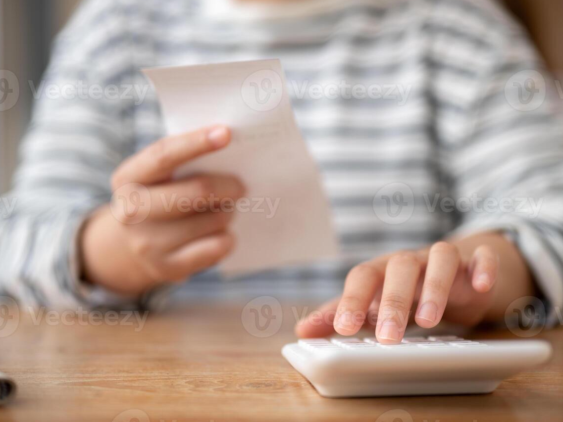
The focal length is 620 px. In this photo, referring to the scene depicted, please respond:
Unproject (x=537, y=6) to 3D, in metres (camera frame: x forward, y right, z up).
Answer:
(2.97, 1.23, 0.98)

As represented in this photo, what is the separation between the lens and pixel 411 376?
379 mm

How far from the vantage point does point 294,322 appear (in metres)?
0.74

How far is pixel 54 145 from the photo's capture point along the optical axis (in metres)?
1.04

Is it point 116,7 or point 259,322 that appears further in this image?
point 116,7

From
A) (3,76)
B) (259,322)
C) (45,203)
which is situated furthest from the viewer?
(3,76)

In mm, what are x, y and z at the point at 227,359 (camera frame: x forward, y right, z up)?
(527, -46, -126)

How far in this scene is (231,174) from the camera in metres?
0.66

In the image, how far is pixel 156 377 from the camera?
1.51 ft

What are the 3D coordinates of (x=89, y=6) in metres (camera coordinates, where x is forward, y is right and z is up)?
(1.24, -0.38, 0.40)

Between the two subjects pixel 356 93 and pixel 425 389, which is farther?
pixel 356 93

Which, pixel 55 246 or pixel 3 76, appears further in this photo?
pixel 3 76

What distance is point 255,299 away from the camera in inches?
40.2

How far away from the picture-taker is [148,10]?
1215 millimetres

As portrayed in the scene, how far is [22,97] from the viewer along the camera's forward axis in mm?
2097

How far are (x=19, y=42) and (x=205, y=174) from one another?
5.55 feet

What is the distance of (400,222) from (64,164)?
58 cm

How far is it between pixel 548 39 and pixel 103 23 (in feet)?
8.08

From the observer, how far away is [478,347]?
0.37m

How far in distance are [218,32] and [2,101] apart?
116 cm

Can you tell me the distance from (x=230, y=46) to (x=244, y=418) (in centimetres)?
92

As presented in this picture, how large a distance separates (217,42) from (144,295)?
543 millimetres

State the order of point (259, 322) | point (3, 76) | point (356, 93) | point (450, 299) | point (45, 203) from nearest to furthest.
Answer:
point (450, 299), point (259, 322), point (45, 203), point (356, 93), point (3, 76)
